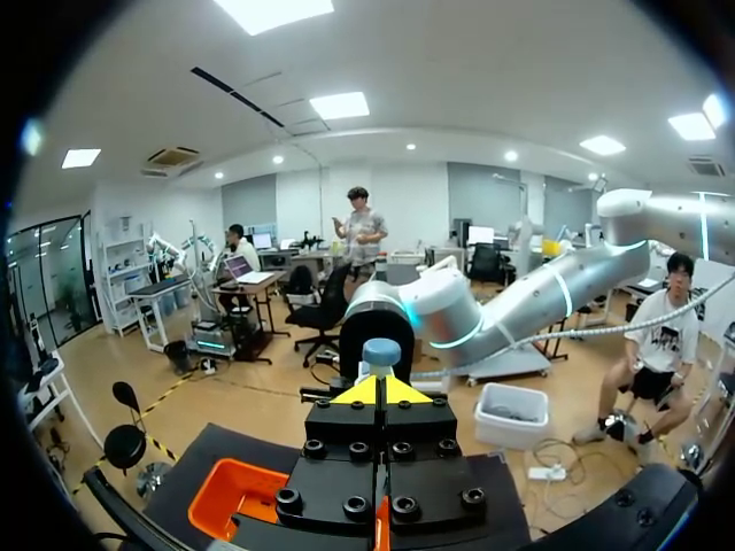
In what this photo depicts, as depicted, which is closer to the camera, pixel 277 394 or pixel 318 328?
pixel 277 394

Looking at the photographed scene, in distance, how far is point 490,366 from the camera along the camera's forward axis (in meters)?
1.76

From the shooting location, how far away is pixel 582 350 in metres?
1.92

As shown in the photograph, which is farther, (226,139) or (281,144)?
(281,144)

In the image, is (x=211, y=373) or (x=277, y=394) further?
(x=211, y=373)

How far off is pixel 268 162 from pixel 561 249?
5.24 meters

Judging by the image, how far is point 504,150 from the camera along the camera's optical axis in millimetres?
3284

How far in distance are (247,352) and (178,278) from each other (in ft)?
4.87

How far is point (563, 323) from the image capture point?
174.3cm

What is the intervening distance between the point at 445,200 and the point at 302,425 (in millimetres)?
4635

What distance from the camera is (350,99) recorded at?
1.99 meters

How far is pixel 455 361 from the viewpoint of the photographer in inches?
14.23

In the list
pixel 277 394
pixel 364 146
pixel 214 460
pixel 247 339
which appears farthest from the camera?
pixel 364 146

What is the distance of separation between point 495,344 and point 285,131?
3620 millimetres

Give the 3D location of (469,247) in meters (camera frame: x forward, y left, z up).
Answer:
(4.541, -1.775, 0.775)

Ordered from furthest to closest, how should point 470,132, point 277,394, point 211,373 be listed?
point 470,132 > point 211,373 > point 277,394

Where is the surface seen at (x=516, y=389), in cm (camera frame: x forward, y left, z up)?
(120.3, -82.2, -61.8)

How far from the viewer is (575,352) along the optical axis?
1.91 metres

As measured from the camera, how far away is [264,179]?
187.91 inches

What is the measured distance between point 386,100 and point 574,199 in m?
5.16

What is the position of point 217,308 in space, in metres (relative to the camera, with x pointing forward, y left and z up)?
(2.344, 1.842, -0.246)

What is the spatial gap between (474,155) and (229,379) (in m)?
4.94

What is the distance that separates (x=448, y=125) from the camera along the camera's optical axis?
2777 mm
